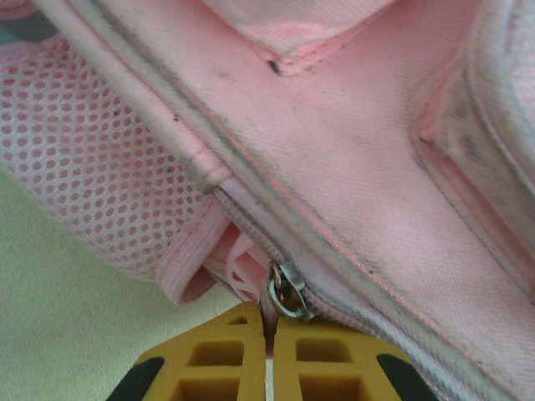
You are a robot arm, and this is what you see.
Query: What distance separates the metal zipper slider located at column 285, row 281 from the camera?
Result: 0.072 metres
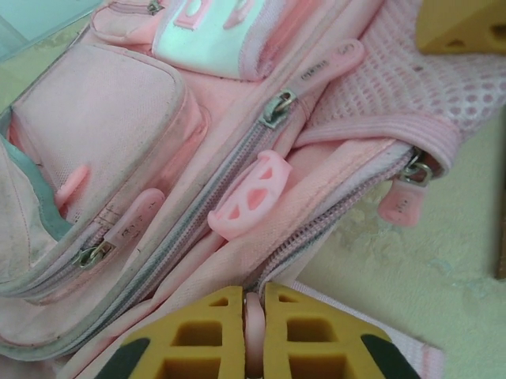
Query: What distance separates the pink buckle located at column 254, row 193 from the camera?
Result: 0.096 metres
